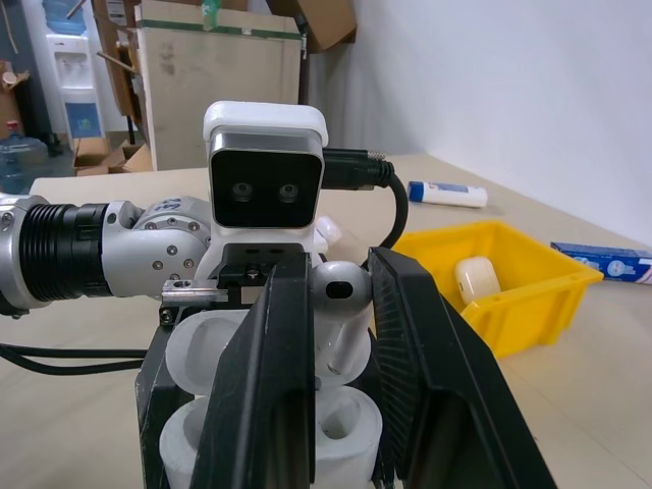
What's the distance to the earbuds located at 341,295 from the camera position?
9.4 centimeters
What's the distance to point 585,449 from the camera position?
28.6 centimeters
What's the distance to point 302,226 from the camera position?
16.7 centimeters
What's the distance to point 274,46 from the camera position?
114.2 centimeters
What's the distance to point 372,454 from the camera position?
8.9 centimeters
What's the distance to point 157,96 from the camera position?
108.6 centimeters
